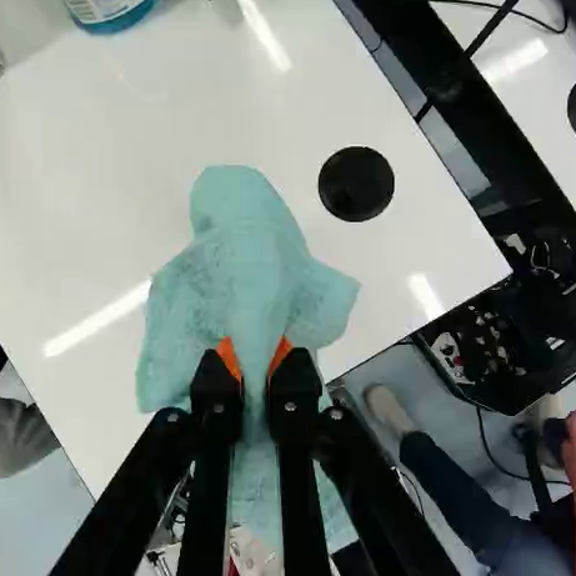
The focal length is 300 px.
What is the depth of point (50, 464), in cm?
123.1
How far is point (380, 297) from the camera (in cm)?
35.1
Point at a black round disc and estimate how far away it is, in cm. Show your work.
Pixel: (356, 183)
Opposite edges: (317, 184), (394, 184)
Size in the image = 394 - 317 = 77 px
Physical size ≈ 8.8 cm
Depth = focal length * physical size / size in the image = 300 * 8.8 / 77 = 34.3 cm
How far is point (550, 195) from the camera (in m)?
0.338
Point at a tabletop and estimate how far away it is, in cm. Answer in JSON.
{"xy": [83, 189], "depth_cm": 37.7}
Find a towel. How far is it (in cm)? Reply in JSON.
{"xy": [251, 270], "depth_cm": 15.3}
